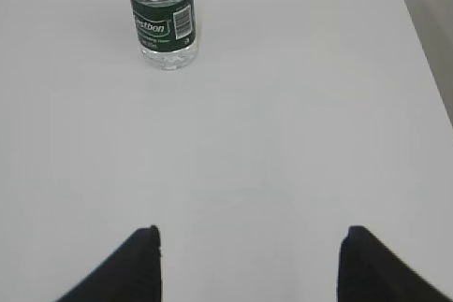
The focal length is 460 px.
[request] I want to know the distance between the gripper fingertips and the bottle. Tell me briefly.
[reply] Close to 319 millimetres.
